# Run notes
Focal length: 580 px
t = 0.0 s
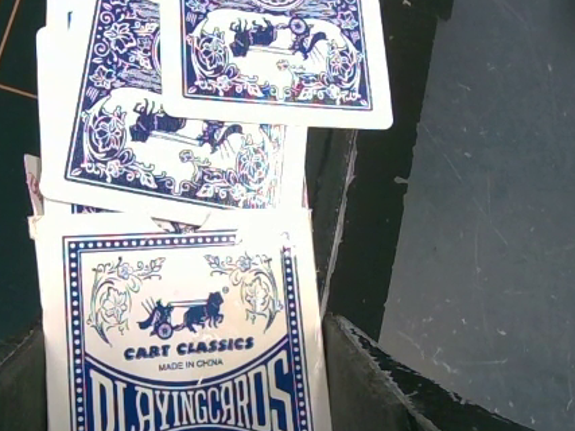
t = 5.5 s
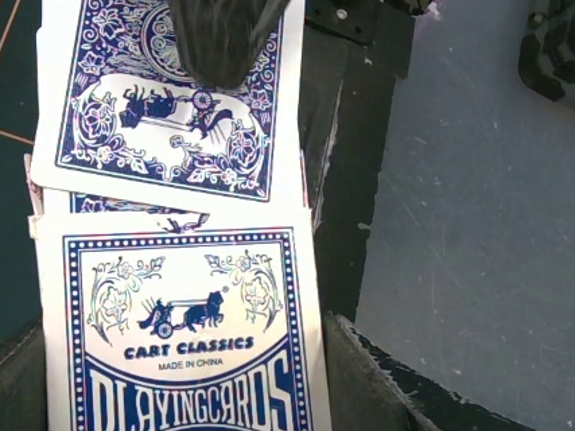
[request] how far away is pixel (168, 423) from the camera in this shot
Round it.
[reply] 12 centimeters or so.
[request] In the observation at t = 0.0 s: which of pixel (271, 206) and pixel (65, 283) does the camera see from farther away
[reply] Looks like pixel (271, 206).
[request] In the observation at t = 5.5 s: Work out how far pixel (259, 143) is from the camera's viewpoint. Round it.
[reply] Looks like 14 centimeters.
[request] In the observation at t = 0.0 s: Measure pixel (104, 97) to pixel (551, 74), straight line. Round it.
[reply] 48 centimeters or so.
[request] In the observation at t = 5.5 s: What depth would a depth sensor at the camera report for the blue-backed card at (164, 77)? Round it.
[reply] Around 14 centimeters.
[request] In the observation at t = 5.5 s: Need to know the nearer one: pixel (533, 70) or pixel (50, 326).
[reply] Closer: pixel (50, 326)
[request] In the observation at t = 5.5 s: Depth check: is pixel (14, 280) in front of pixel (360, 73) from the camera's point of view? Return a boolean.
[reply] true
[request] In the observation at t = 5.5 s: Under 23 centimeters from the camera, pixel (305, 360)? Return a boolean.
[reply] true
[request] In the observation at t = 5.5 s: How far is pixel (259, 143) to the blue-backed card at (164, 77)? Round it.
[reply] Roughly 3 centimeters in a straight line.
